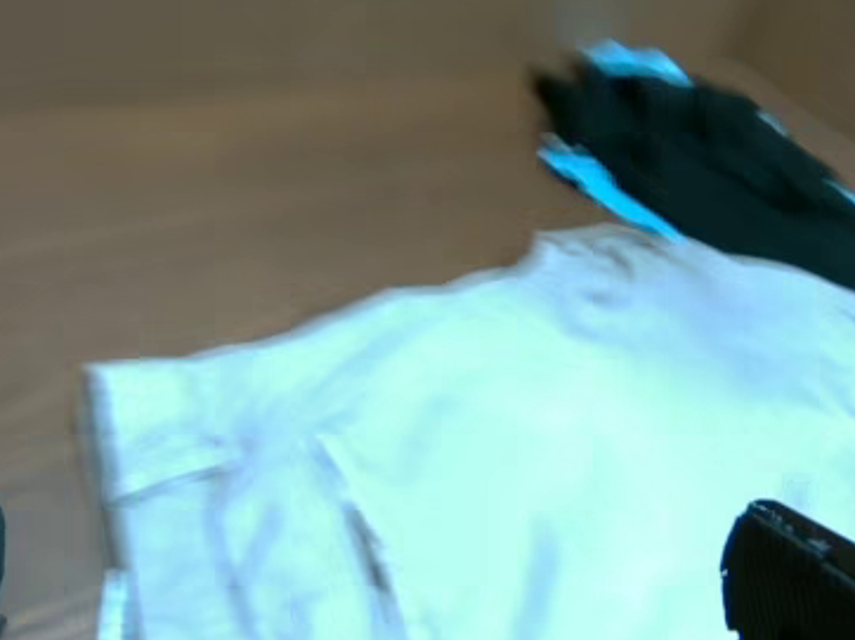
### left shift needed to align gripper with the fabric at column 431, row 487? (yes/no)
No

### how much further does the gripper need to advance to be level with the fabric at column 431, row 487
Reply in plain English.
Only counting the approach direction, the fabric at column 431, row 487 is forward of the fingertip plane by 227 mm.

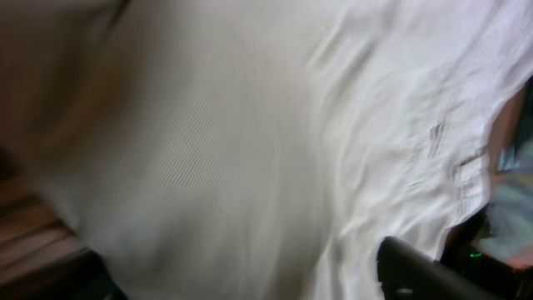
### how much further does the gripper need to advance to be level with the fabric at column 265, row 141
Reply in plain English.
Only counting the approach direction, the fabric at column 265, row 141 is forward of the fingertip plane by 36 mm.

